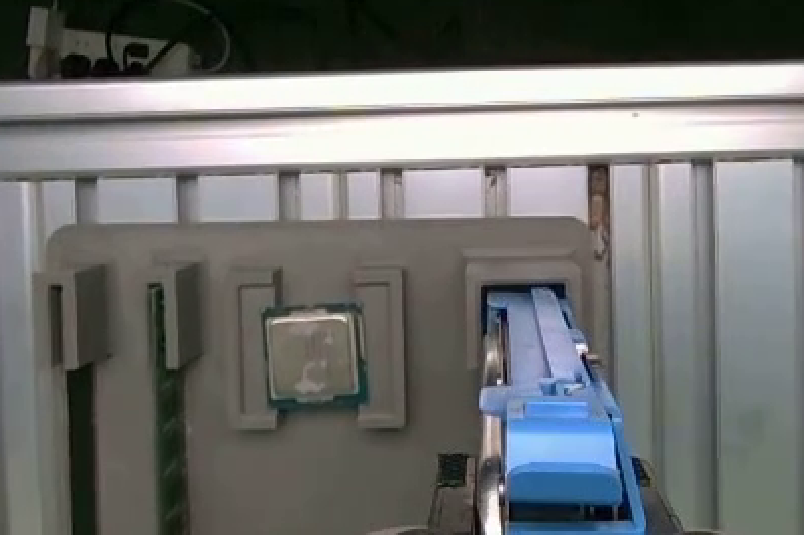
After a quarter turn to the right, which edge would the disk be closer to, the bottom or top?
bottom

Suppose a toy car drives from the disk straight to the photo's left side. Does it have to cross the middle of the photo?
yes

